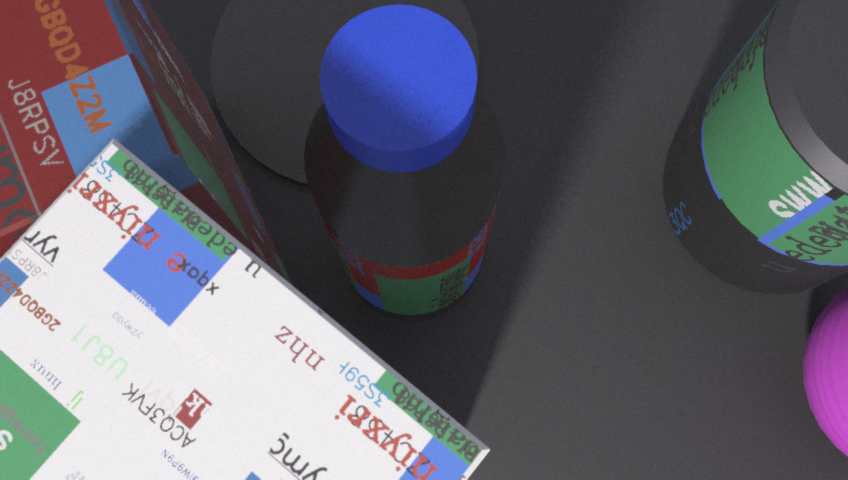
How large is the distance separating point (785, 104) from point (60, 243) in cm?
17.0

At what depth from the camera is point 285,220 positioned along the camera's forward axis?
329 millimetres

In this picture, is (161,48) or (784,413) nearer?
(161,48)

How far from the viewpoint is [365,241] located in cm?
21.5

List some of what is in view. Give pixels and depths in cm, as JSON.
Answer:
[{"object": "bottle", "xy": [404, 160], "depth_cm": 17.9}]

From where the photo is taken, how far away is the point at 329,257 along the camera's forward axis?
0.325 metres

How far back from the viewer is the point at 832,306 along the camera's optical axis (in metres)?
0.284

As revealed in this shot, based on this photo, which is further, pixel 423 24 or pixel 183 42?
pixel 183 42

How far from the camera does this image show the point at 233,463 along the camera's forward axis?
0.404 ft

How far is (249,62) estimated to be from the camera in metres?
0.339

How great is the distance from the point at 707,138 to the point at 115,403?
0.661ft

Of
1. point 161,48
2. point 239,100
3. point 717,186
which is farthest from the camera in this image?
point 239,100

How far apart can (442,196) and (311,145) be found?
0.035 m

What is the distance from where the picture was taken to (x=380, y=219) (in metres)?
0.206

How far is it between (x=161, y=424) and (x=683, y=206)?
0.725ft

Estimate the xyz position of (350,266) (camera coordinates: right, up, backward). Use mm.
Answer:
(-21, -7, -260)

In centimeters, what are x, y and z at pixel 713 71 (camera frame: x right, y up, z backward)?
(10.7, 6.2, -34.1)

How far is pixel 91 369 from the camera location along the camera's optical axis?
0.414 feet
